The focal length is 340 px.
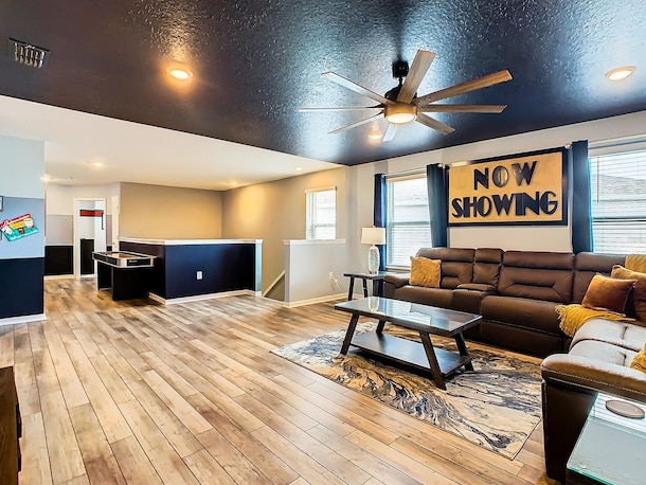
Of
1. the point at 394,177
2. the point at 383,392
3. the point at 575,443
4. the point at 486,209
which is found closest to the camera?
the point at 575,443

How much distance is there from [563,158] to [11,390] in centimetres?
510

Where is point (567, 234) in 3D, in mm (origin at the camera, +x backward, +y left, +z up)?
(-3915, -2863, 94)

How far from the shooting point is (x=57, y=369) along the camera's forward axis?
300 centimetres

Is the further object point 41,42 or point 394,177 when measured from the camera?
point 394,177

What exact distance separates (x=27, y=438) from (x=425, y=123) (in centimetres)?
348

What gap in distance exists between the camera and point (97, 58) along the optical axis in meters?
2.42

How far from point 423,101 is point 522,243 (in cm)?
277

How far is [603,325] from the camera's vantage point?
265 centimetres

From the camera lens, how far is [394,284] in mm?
4538

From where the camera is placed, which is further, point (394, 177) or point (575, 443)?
point (394, 177)

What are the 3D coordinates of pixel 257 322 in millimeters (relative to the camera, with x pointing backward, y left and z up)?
(-4549, 870, -1069)

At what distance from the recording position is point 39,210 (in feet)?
14.7

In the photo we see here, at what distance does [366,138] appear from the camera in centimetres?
442

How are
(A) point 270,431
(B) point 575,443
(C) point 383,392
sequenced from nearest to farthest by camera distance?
(B) point 575,443 → (A) point 270,431 → (C) point 383,392

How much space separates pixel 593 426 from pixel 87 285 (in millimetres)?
8875

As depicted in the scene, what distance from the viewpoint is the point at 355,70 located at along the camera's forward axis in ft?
8.57

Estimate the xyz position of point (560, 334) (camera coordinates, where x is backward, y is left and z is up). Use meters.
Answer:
(-3.08, -2.19, -0.84)

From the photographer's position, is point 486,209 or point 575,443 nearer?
point 575,443

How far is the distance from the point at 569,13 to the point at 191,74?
259cm

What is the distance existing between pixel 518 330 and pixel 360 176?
3.71m

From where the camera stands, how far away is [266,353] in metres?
3.39

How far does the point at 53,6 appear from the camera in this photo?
1.88 m
